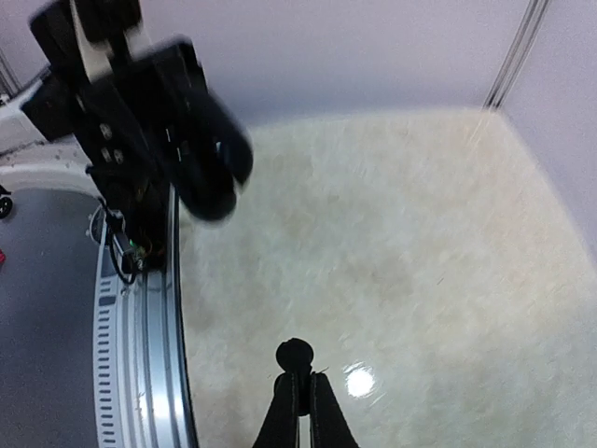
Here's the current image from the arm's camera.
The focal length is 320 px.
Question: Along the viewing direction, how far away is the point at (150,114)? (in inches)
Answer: Approx. 7.6 in

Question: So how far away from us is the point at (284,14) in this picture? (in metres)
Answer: Approx. 0.436 m

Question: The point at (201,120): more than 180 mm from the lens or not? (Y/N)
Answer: N

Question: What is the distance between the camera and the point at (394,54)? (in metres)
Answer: Approx. 0.531 m

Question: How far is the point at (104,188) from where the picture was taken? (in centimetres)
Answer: Approx. 32.8 cm

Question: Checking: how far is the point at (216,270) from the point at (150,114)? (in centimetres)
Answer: Approx. 25.9 cm

